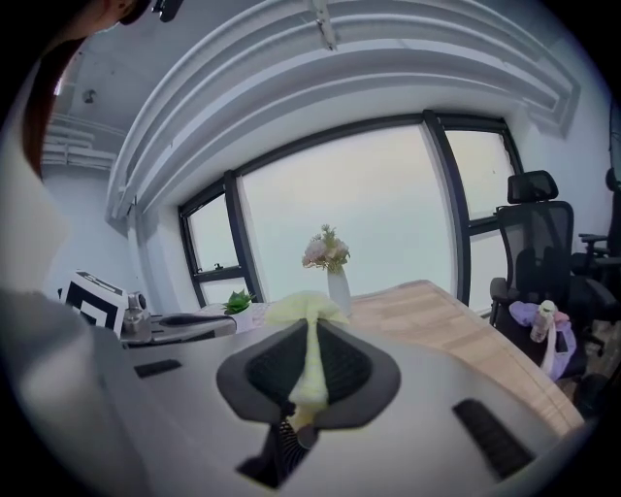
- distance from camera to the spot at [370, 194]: 96.2 centimetres
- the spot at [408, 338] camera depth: 30.7 centimetres
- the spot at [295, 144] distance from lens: 97.4 centimetres
